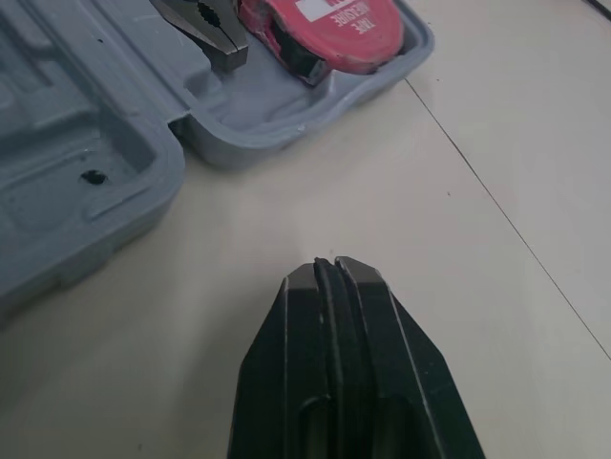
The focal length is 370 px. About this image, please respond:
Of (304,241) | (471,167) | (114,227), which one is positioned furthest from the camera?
(471,167)

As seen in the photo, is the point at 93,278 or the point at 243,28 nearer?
the point at 93,278

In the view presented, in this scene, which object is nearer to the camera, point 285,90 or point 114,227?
point 114,227

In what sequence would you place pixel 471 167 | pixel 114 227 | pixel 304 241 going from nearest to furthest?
pixel 114 227 < pixel 304 241 < pixel 471 167

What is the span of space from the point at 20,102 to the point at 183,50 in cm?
4.7

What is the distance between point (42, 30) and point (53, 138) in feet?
0.097

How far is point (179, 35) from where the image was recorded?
4.69 inches

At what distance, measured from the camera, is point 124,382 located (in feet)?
0.298

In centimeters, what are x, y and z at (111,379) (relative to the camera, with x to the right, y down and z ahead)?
(-4.7, 3.6, 9.0)

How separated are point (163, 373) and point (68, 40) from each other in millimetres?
93

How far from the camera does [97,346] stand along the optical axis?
9.2 centimetres

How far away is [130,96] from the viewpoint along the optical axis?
0.327ft

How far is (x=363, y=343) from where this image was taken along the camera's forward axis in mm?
63

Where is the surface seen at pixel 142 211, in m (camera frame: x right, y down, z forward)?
(-0.038, -0.004, 0.089)

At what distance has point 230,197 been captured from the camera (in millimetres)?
120

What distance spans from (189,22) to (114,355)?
10.7cm

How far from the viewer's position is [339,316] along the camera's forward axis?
0.221ft

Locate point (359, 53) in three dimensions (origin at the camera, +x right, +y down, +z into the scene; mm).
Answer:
(21, -67, 141)

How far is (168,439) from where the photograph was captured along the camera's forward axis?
0.089 m

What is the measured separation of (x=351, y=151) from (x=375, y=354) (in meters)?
0.101

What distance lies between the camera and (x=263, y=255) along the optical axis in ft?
0.382

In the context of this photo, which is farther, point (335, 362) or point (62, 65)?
point (62, 65)

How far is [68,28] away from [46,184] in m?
0.045
